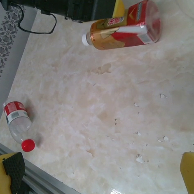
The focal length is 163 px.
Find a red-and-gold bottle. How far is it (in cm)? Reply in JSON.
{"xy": [122, 25], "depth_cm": 30.0}
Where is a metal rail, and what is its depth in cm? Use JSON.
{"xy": [48, 180], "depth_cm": 39.9}
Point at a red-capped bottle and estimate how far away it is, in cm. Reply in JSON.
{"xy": [17, 120], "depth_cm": 47.5}
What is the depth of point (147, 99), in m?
0.30
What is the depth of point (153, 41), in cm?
30.8
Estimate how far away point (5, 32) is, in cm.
73.9
